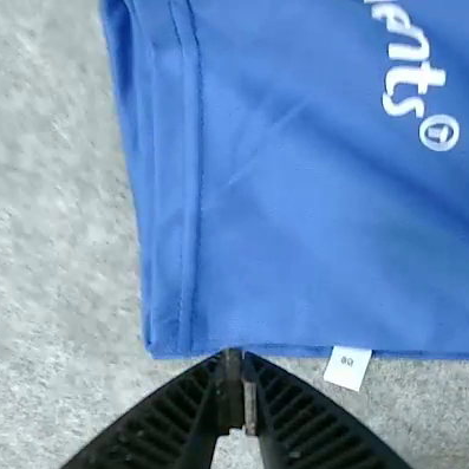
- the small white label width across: 0.015 m
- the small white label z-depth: 0.215 m
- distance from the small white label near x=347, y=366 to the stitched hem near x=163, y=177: 0.102 m
